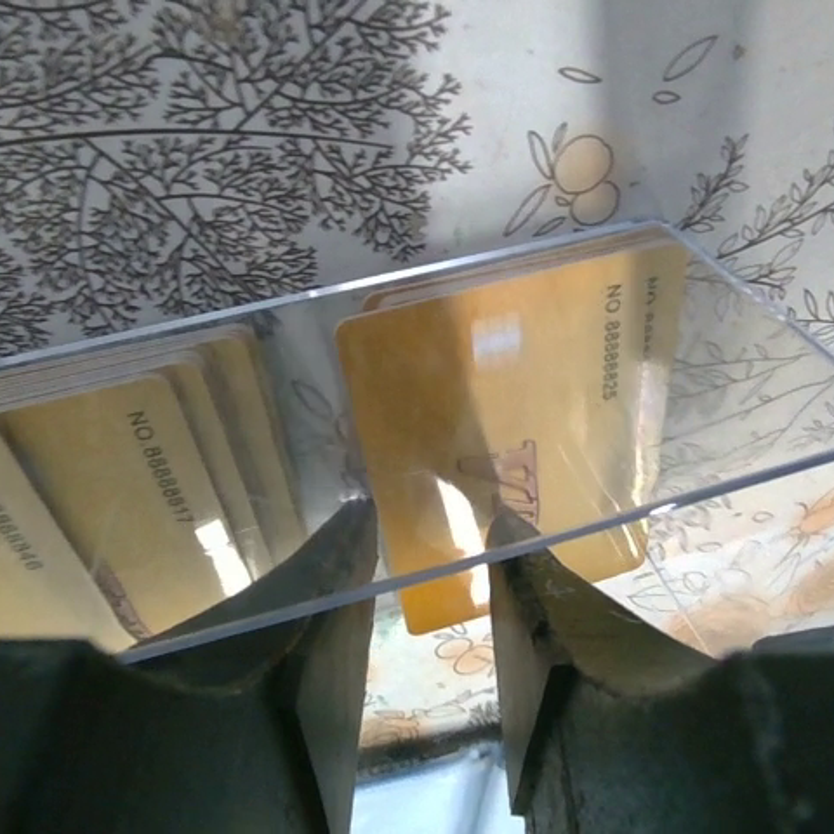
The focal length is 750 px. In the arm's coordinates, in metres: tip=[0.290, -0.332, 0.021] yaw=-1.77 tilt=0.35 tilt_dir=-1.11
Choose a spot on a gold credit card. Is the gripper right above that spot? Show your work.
Gold credit card: pixel (504, 390)
Spot straight below the gripper: (428, 519)
Error right in the image: about 0.015 m
Error up in the image: about 0.028 m
Image right, in the arm's axes = (cos(yaw), sin(yaw)) = (cos(-1.77), sin(-1.77)) = (-0.198, -0.980)
Image up, in the arm's axes = (-sin(yaw), cos(yaw)) = (0.980, -0.198)
Move = error right * image right + error up * image up = 0.015 * (-0.198, -0.980) + 0.028 * (0.980, -0.198) = (0.024, -0.020) m
New position = tip + move = (0.290, -0.332) + (0.024, -0.020) = (0.314, -0.352) m
Length of the move = sqrt(0.024^2 + (-0.020)^2) = 0.031 m
Lined up (within 0.02 m)? 0.031 >= 0.02, so no
